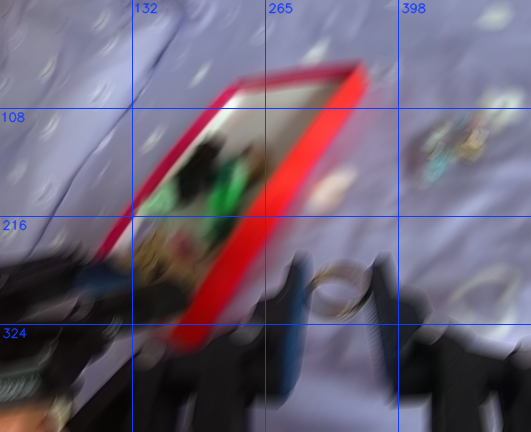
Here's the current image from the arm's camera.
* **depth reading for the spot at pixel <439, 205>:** 7.1 inches
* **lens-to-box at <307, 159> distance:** 10.2 inches
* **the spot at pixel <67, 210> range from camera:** 22.5 inches
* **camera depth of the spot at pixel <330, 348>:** 6.4 inches
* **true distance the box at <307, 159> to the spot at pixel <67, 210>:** 21.2 inches
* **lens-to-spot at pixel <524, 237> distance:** 5.3 inches
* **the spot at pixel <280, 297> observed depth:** 4.0 inches
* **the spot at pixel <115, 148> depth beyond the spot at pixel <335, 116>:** 13.1 inches
